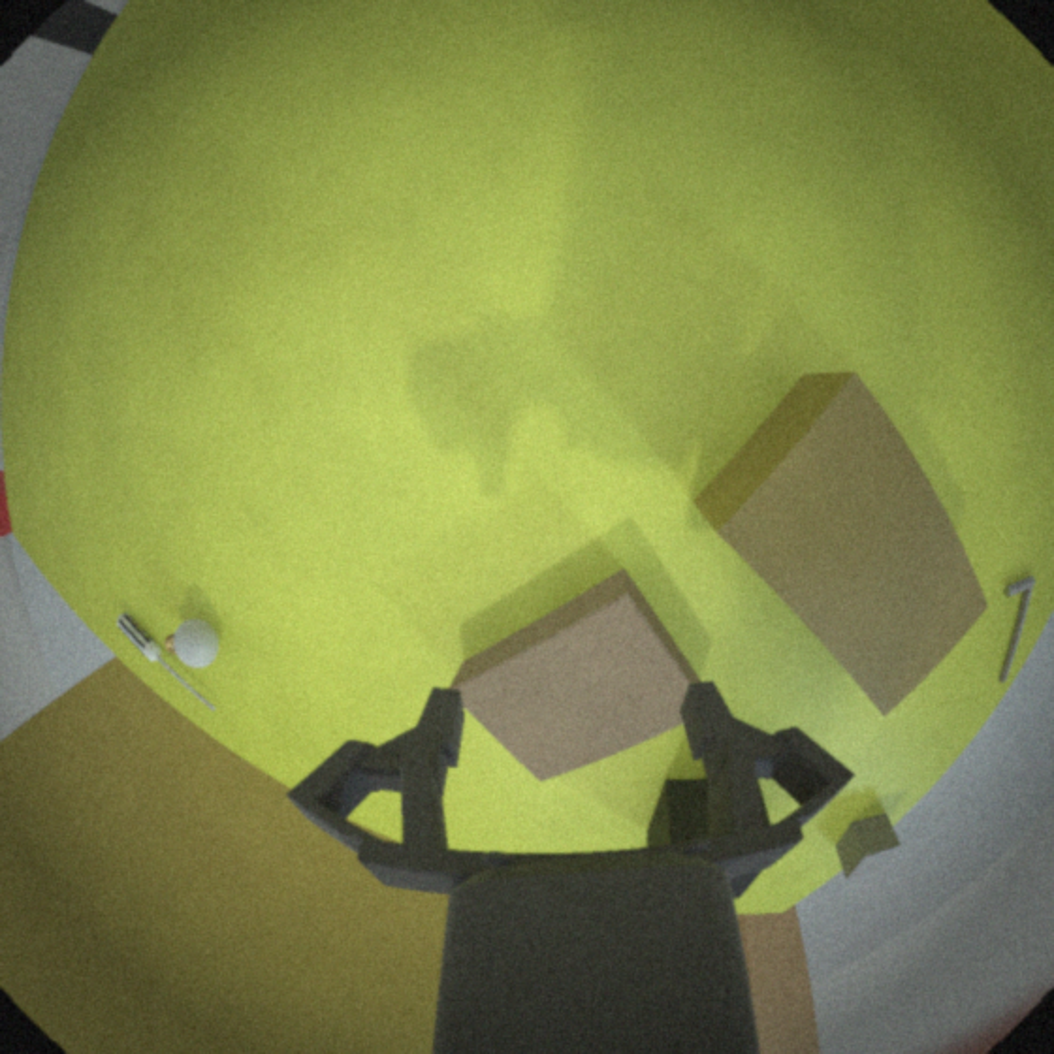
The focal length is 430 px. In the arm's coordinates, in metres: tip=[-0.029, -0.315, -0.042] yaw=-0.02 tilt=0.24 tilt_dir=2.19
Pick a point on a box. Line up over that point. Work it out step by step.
Box: at (578, 682)
Spot straight below the gripper: (581, 646)
Offset right in the picture ≈ -0.001 m
Offset up in the picture ≈ -0.016 m
Picture right, in the arm's axes = (cos(yaw), sin(yaw)) = (cos(-0.02), sin(-0.02)) = (1.000, -0.020)
Picture up, in the arm's axes = (-sin(yaw), cos(yaw)) = (0.020, 1.000)
Move = offset right × picture right + offset up × picture up = -0.001 × (1.000, -0.020) + (-0.016) × (0.020, 1.000) = (-0.001, -0.016) m
Target = tip + move = (-0.029, -0.315) + (-0.001, -0.016) = (-0.030, -0.331) m
Length of the move = √((-0.001)² + (-0.016)²) = 0.016 m
Lined up to begin with (within 0.02 m)? 0.016 < 0.02, so yes
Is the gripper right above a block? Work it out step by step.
Block: at (849, 535)
Spot straight below the gripper: (581, 646)
Offset right in the picture ≈ 0.078 m
Offset up in the picture ≈ 0.047 m
Picture right, in the arm's axes = (cos(yaw), sin(yaw)) = (cos(-0.02), sin(-0.02)) = (1.000, -0.020)
Picture up, in the arm's axes = (-sin(yaw), cos(yaw)) = (0.020, 1.000)
Move = offset right × picture right + offset up × picture up = 0.078 × (1.000, -0.020) + 0.047 × (0.020, 1.000) = (0.079, 0.045) m
Target = tip + move = (-0.029, -0.315) + (0.079, 0.045) = (0.050, -0.270) m
Length of the move = √(0.079² + 0.045²) = 0.091 m
Lined up (within 0.02 m)? 0.091 ≥ 0.02, so no
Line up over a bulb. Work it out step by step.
Bulb: at (194, 642)
Spot straight below the gripper: (581, 646)
Offset right in the picture ≈ -0.204 m
Offset up in the picture ≈ -0.032 m
Picture right, in the arm's axes = (cos(yaw), sin(yaw)) = (cos(-0.02), sin(-0.02)) = (1.000, -0.020)
Picture up, in the arm's axes = (-sin(yaw), cos(yaw)) = (0.020, 1.000)
Move = offset right × picture right + offset up × picture up = -0.204 × (1.000, -0.020) + (-0.032) × (0.020, 1.000) = (-0.205, -0.028) m
Target = tip + move = (-0.029, -0.315) + (-0.205, -0.028) = (-0.234, -0.343) m
Length of the move = √((-0.205)² + (-0.028)²) = 0.207 m
Lined up to begin with (within 0.02 m)? 0.207 ≥ 0.02, so no
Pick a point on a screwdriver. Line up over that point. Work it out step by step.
Screwdriver: at (151, 648)
Spot straight below the gripper: (581, 646)
Offset right in the picture ≈ -0.294 m
Offset up in the picture ≈ -0.064 m
Picture right, in the arm's axes = (cos(yaw), sin(yaw)) = (cos(-0.02), sin(-0.02)) = (1.000, -0.020)
Picture up, in the arm's axes = (-sin(yaw), cos(yaw)) = (0.020, 1.000)
Move = offset right × picture right + offset up × picture up = -0.294 × (1.000, -0.020) + (-0.064) × (0.020, 1.000) = (-0.295, -0.058) m
Target = tip + move = (-0.029, -0.315) + (-0.295, -0.058) = (-0.324, -0.373) m
Length of the move = √((-0.295)² + (-0.058)²) = 0.301 m
Lined up to begin with (within 0.02 m)? 0.301 ≥ 0.02, so no
